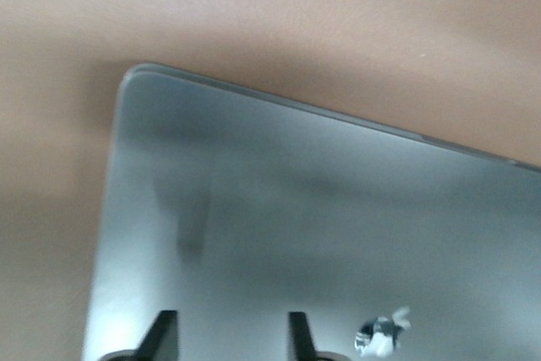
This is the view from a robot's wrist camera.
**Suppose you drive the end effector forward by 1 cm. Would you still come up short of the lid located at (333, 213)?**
yep

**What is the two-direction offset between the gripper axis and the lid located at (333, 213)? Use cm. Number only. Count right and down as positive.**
[4.6, -4.8]

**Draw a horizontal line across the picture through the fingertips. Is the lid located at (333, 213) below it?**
nope

